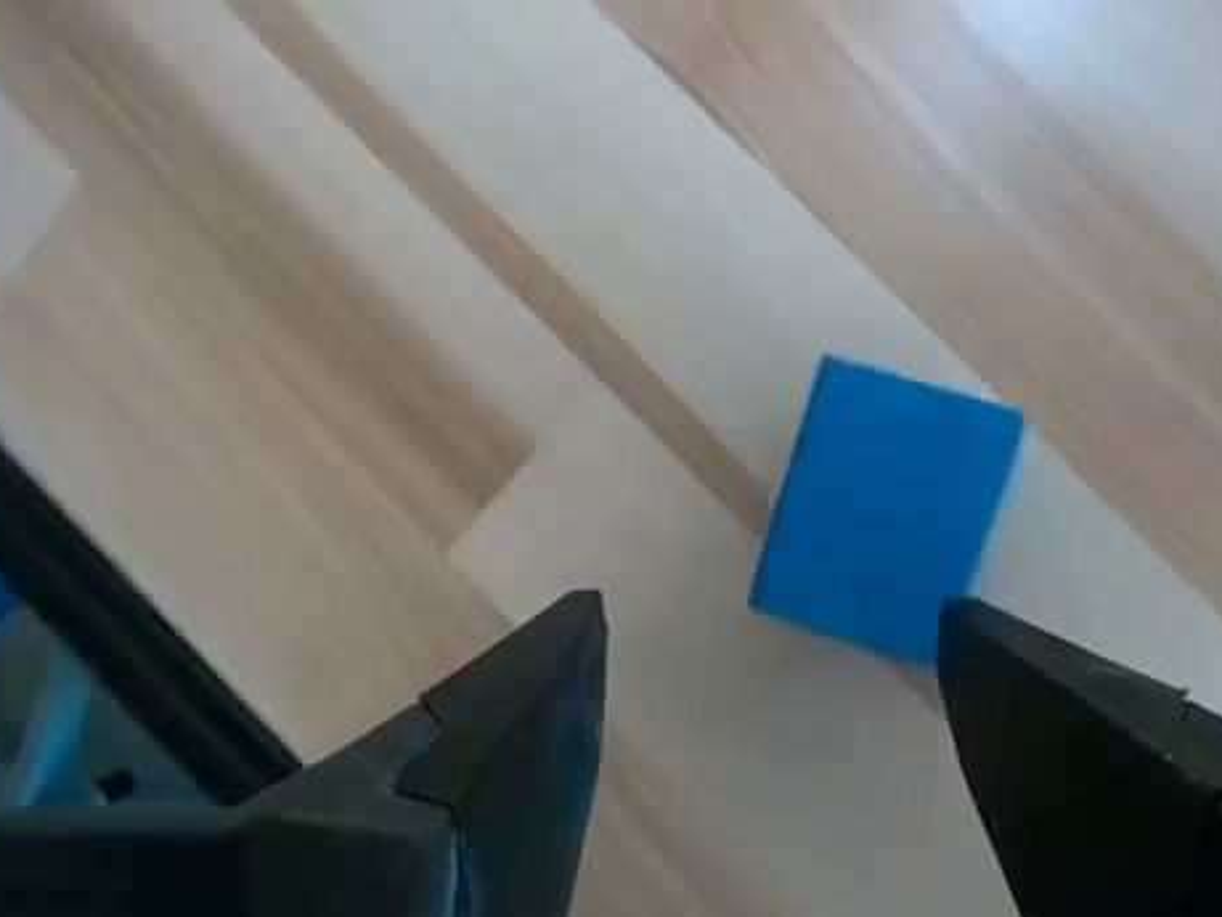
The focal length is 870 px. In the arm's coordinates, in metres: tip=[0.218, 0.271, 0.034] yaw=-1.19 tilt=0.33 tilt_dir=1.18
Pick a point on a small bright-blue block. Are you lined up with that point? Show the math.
Small bright-blue block: at (905, 446)
Where the gripper would land: (794, 593)
Offset right in the image ≈ 0.014 m
Offset up in the image ≈ 0.021 m
Image right, in the arm's axes = (cos(yaw), sin(yaw)) = (cos(-1.19), sin(-1.19)) = (0.372, -0.928)
Image up, in the arm's axes = (-sin(yaw), cos(yaw)) = (0.928, 0.372)
Move = offset right × image right + offset up × image up = 0.014 × (0.372, -0.928) + 0.021 × (0.928, 0.372) = (0.025, -0.005) m
Goal = tip + move = (0.218, 0.271) + (0.025, -0.005) = (0.243, 0.266) m
Distance to move = √(0.025² + (-0.005)²) = 0.025 m
Lined up (within 0.02 m)? 0.025 ≥ 0.02, so no
